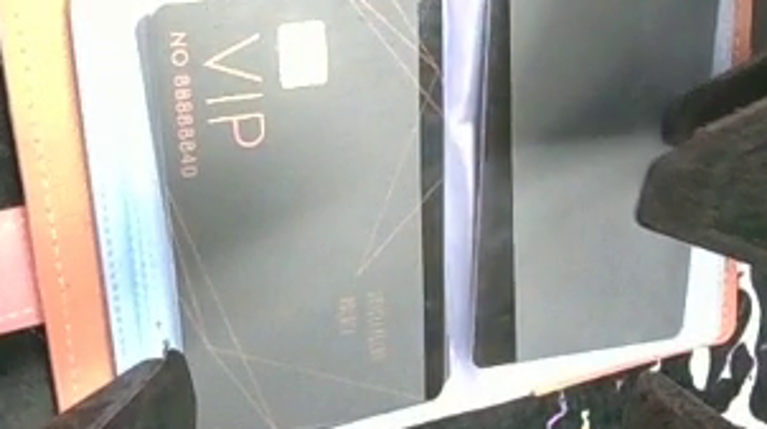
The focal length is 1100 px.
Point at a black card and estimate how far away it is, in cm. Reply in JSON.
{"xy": [290, 77], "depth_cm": 19.5}
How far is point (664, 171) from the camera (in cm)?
18.9
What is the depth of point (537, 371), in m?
0.24
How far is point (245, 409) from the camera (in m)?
0.21
